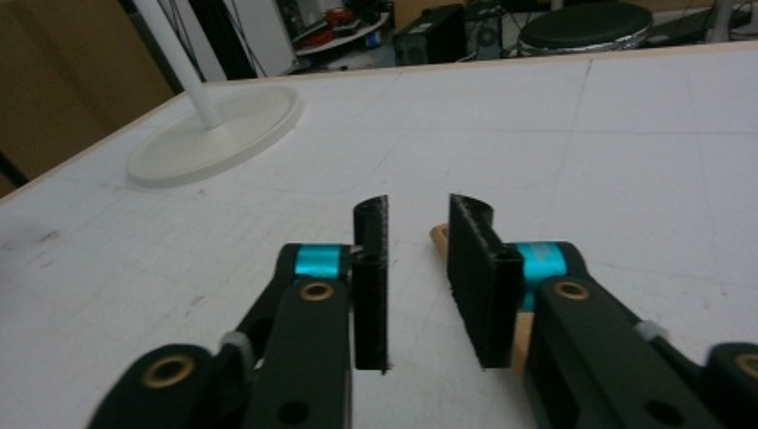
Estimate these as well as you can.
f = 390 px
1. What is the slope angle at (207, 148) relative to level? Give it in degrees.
0
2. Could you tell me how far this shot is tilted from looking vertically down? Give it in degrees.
53
